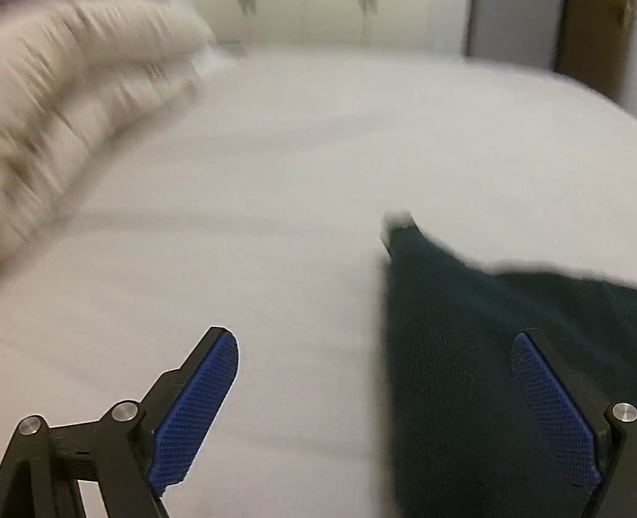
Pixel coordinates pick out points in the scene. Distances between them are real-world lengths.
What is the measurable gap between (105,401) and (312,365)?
0.131m

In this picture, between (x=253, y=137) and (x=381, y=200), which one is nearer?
(x=381, y=200)

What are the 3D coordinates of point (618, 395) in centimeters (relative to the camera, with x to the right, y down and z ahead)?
(16.6, 8.3, 15.6)

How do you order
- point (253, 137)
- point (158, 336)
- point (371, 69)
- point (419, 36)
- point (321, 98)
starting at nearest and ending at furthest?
point (158, 336), point (253, 137), point (321, 98), point (371, 69), point (419, 36)

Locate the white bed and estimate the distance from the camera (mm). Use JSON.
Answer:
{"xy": [293, 201], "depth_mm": 379}

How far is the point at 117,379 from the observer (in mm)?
207

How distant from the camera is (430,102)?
68.9cm

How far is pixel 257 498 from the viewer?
149mm

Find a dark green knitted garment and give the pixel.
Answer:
(509, 386)

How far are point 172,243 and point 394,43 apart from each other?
6.973 ft

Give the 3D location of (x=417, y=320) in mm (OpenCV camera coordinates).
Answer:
(60, 38, 226)

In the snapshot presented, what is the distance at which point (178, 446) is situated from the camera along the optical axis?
7.3 cm

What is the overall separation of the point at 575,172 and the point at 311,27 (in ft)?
6.622

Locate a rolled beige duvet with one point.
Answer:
(16, 127)

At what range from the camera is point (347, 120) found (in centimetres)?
58.7

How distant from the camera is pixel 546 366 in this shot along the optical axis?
81mm

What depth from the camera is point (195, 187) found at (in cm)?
41.7

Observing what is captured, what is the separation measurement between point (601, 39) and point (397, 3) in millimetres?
1397

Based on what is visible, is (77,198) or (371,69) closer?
(77,198)

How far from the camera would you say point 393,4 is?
180.6 centimetres
